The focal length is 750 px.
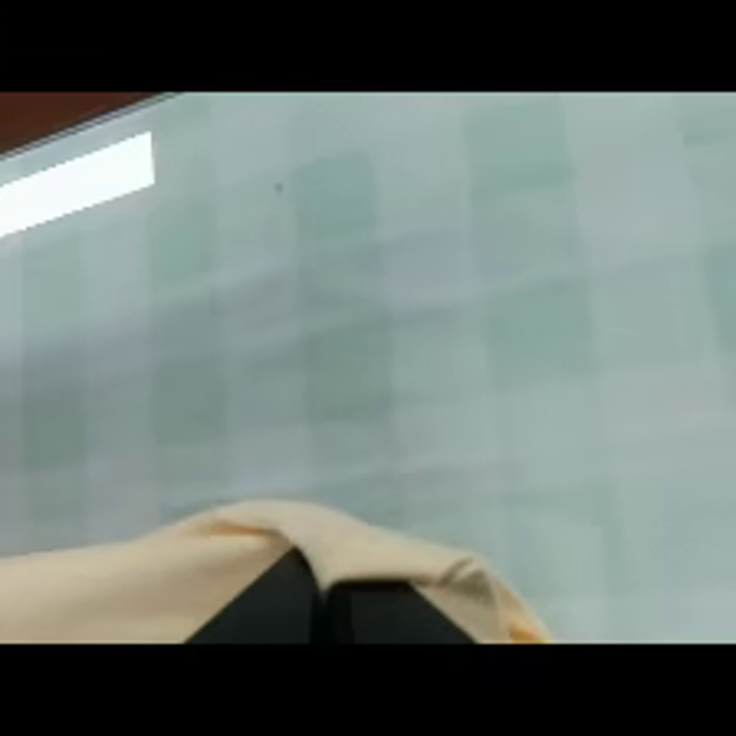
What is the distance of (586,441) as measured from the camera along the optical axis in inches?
10.58

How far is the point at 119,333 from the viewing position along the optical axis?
1.179ft

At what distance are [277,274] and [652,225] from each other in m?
0.149

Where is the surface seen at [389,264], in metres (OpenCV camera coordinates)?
(0.029, -0.060, 0.307)

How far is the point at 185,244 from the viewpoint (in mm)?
349

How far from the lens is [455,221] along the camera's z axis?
298mm

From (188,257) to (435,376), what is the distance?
131 mm

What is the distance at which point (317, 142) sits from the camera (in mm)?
331

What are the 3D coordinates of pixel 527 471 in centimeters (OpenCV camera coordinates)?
(7.7, 2.3, 27.6)

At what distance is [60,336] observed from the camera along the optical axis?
0.374 metres

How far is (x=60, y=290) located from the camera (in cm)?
37.6

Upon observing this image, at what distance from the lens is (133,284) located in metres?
0.359

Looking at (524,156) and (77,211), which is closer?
(524,156)

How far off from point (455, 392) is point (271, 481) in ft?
0.285

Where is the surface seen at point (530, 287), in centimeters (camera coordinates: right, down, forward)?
(7.9, -4.6, 28.3)

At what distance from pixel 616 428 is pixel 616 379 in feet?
0.058

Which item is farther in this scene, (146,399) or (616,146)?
(146,399)

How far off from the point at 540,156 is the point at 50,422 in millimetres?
254

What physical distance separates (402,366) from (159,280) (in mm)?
128

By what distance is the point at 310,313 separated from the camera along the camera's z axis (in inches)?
12.58

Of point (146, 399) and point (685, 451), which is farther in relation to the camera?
point (146, 399)
